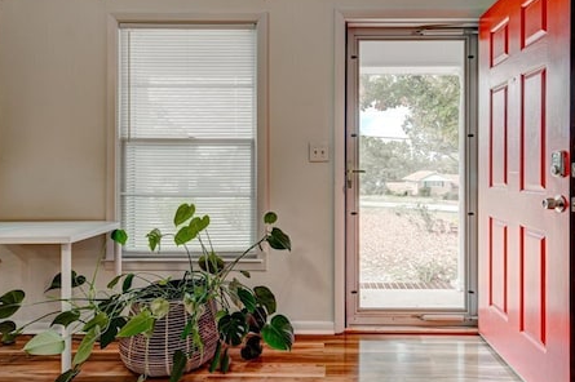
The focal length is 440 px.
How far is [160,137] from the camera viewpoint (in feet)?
9.10

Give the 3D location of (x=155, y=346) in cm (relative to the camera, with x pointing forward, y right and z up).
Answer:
(221, -62, -74)

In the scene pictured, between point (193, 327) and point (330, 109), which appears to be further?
point (330, 109)

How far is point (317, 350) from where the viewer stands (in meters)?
2.51

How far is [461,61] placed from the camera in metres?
2.72

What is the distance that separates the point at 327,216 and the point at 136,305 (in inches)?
45.3

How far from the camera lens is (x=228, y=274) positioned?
2.76 m

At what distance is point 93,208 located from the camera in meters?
2.80

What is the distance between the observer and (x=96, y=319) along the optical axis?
205 cm

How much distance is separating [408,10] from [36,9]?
2.25 metres

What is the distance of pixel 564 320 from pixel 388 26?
75.7 inches

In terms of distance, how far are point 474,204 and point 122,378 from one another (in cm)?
221

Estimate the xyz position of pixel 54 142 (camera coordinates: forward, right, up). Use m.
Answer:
(2.81, -1.40, 0.30)

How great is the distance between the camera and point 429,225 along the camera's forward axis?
2.83 meters

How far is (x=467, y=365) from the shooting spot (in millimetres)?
2263

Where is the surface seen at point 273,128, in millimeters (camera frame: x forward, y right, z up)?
(2694, -81, 382)

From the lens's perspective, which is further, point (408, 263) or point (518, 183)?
point (408, 263)

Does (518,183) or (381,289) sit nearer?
(518,183)

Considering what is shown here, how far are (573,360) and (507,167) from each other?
36.6 inches

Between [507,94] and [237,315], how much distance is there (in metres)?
1.78

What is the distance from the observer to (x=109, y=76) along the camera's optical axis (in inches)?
109
